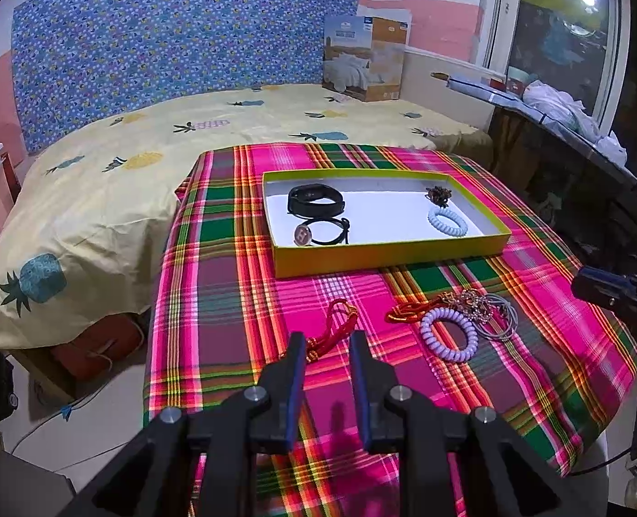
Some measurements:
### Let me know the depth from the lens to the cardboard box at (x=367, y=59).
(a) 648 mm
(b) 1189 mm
(b) 1189 mm

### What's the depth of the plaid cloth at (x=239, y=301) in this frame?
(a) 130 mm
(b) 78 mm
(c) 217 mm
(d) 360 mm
(c) 217 mm

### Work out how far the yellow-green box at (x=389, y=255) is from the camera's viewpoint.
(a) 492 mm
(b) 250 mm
(b) 250 mm

